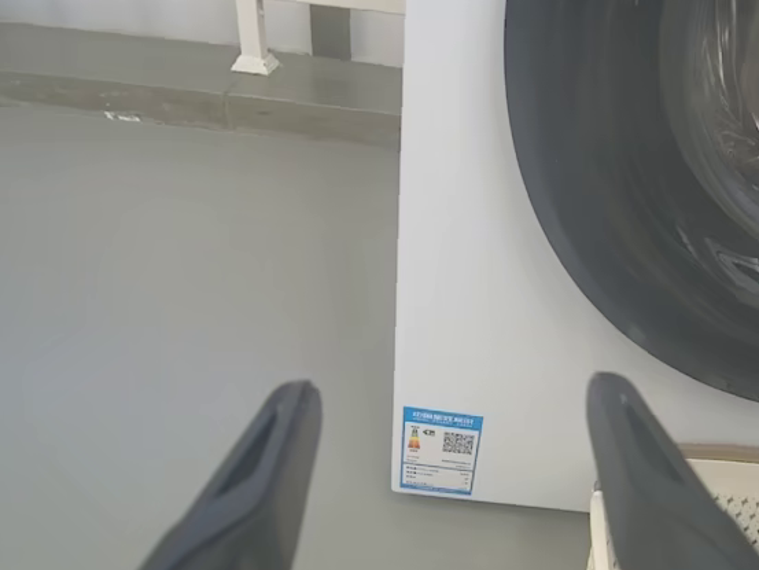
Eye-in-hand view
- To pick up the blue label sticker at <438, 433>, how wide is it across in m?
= 0.062
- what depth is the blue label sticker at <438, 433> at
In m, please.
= 0.548
